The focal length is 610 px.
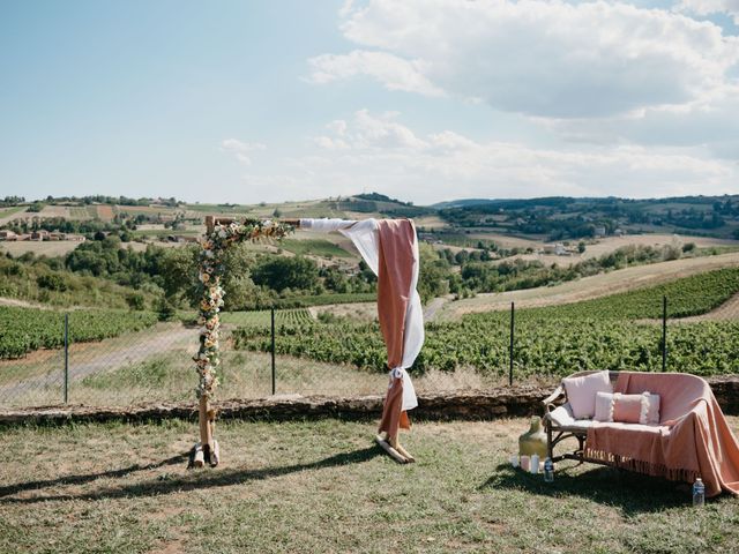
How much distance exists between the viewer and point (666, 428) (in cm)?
592

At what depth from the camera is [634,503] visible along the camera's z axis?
5.41m

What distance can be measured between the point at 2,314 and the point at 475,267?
190 feet

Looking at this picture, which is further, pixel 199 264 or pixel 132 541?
pixel 199 264

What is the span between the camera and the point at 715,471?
550cm

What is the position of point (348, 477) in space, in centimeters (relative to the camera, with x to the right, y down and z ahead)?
(-22, 208, 631)

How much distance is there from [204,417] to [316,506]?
210 cm

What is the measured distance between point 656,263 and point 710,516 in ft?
203

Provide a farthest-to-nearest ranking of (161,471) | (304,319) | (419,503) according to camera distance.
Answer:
(304,319) > (161,471) > (419,503)

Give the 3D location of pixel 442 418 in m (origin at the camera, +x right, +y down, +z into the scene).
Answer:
(1.05, 2.02, 8.66)

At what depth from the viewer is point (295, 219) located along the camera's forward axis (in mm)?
7504

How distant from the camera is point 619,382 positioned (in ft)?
22.6

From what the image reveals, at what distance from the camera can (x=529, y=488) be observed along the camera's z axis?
5879mm

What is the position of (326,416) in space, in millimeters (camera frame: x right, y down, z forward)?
(-604, 1940, 8461)

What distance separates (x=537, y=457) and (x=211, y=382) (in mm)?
3738

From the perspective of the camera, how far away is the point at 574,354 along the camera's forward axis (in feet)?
49.9

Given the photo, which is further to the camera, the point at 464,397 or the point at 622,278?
the point at 622,278

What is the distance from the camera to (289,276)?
5506cm

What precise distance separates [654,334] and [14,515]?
18751 mm

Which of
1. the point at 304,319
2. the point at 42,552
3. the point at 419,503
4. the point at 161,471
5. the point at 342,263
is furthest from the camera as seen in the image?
the point at 342,263

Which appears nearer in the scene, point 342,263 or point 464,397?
point 464,397

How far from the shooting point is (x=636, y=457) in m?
5.85

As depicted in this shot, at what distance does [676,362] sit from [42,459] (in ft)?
40.6
